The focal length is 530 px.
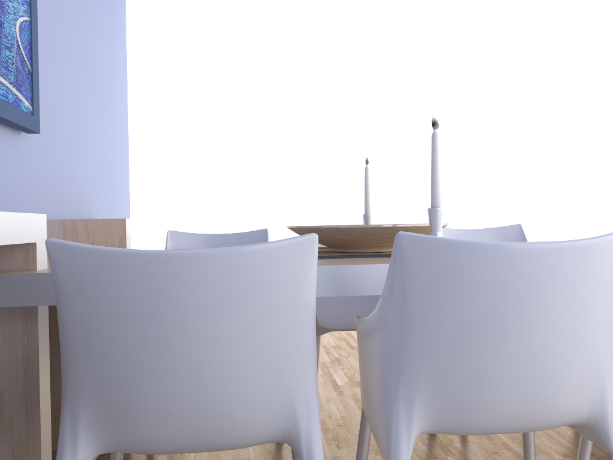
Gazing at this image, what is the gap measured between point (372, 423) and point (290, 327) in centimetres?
34

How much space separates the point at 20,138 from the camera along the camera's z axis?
2.14m

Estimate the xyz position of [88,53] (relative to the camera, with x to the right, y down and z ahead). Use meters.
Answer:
(-1.26, -1.02, 3.07)

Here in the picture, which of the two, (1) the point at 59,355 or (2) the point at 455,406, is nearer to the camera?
(2) the point at 455,406

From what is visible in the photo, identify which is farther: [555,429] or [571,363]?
[555,429]

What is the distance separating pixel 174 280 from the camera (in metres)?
0.81

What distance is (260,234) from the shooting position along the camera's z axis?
2.36 metres

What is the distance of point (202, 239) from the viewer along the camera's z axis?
2.37 meters

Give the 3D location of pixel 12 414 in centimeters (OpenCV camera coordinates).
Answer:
(-62, 39, 113)

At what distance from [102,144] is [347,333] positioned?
2.12 m

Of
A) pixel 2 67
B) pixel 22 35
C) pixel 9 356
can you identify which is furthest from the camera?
pixel 22 35

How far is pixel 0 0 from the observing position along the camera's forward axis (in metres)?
1.84

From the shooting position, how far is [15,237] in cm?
103

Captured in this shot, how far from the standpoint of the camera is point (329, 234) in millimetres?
1482

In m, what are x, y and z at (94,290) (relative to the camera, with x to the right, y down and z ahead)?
(-0.33, 0.10, 0.83)

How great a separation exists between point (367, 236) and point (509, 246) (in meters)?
0.61

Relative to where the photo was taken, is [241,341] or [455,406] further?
[455,406]

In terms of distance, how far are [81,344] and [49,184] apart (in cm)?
183

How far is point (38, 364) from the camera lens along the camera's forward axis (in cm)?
113

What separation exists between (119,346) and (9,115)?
142cm

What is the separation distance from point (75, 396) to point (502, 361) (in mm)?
721

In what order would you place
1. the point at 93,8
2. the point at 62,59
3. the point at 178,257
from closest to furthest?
1. the point at 178,257
2. the point at 62,59
3. the point at 93,8

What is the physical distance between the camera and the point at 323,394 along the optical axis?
2.52 metres
